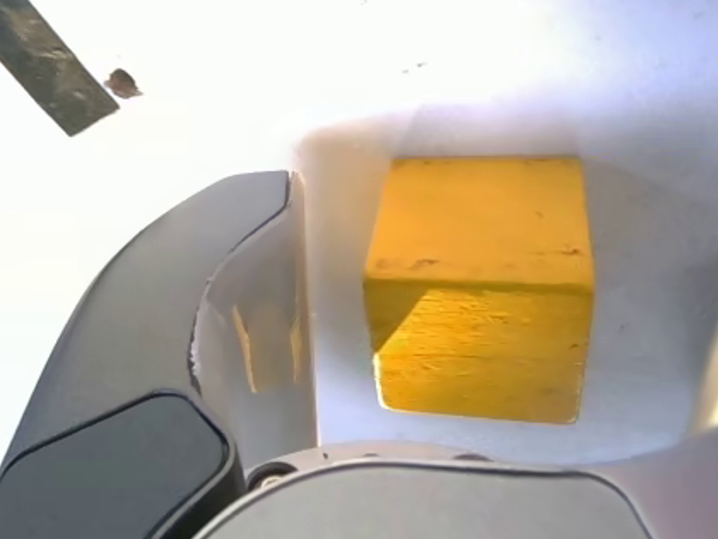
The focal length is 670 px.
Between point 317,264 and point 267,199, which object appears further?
point 317,264

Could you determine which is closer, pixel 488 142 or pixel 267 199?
pixel 267 199

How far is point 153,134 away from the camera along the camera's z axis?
0.523 feet

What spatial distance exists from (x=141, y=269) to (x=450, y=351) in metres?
0.057

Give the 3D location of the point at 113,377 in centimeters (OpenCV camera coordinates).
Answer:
(-2.8, 1.2, 7.4)

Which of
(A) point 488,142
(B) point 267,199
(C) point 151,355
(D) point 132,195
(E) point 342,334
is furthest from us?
(E) point 342,334

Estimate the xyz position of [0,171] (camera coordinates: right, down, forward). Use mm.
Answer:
(-100, -27, 177)

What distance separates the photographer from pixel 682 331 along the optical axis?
0.173 metres

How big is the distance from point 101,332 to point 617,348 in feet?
0.465

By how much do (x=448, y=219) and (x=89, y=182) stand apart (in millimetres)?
102

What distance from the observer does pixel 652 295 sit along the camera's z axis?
0.167 metres

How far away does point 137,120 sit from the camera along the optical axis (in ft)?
0.516

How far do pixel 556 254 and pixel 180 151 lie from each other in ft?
0.309

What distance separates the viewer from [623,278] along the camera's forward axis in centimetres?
16.5

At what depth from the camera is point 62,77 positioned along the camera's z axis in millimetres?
153

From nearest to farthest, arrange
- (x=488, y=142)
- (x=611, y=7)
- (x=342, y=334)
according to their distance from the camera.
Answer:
1. (x=611, y=7)
2. (x=488, y=142)
3. (x=342, y=334)

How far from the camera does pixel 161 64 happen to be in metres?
0.146

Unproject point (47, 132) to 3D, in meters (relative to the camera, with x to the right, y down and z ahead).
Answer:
(-0.081, -0.035, 0.165)

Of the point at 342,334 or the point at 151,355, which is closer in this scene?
the point at 151,355

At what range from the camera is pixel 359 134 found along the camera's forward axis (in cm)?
15.0

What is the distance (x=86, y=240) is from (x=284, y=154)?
7.3 cm

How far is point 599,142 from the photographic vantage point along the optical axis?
142mm

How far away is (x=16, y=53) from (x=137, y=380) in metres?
0.115
